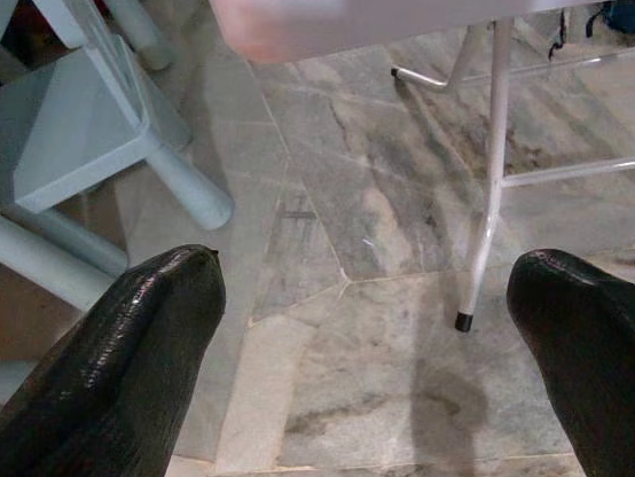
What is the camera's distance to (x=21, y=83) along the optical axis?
2.818 ft

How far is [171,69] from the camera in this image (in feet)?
3.756

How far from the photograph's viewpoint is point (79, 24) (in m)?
0.557

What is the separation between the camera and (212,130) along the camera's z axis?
104.3cm

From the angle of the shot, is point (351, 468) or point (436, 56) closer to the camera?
point (351, 468)

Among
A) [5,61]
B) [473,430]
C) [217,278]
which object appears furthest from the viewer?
[5,61]

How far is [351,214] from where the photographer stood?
89.5 centimetres

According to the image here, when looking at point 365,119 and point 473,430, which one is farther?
point 365,119

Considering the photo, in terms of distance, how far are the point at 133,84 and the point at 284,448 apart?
2.130 feet

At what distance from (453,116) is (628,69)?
0.358 m

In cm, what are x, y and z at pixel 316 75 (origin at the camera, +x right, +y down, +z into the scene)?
(-0.1, -37.1, 105.5)

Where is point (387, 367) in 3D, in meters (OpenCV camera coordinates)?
(0.118, 0.216, 0.769)

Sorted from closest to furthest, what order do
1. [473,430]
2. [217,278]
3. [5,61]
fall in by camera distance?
[217,278] < [473,430] < [5,61]

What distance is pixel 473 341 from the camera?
2.479 feet

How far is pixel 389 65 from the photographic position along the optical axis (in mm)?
1026

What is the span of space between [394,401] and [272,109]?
2.181 feet

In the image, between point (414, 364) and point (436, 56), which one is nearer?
point (414, 364)

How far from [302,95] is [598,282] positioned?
3.346ft

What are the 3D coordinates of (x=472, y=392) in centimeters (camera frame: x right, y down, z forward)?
(24.8, 24.7, 72.4)

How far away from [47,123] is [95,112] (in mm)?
91

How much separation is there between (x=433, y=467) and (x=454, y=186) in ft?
1.618

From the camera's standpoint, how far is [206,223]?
91.7 cm

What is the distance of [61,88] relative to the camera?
83.0 centimetres
